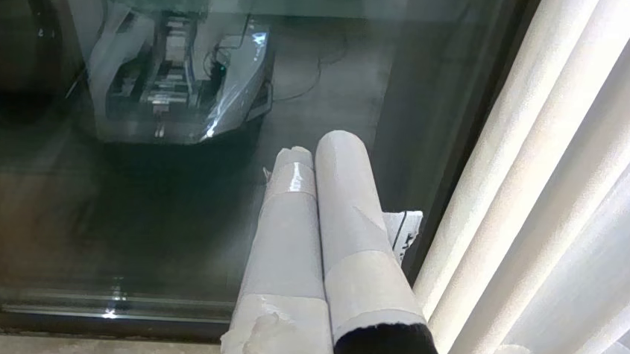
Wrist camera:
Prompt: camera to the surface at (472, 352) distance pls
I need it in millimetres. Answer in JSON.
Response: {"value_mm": 793}

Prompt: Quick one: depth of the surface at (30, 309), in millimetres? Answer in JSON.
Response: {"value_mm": 962}

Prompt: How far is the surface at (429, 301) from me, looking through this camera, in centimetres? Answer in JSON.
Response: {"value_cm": 62}

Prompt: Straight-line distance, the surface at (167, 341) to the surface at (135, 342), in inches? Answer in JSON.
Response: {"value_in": 3}

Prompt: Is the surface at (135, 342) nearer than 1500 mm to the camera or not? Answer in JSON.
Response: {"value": true}

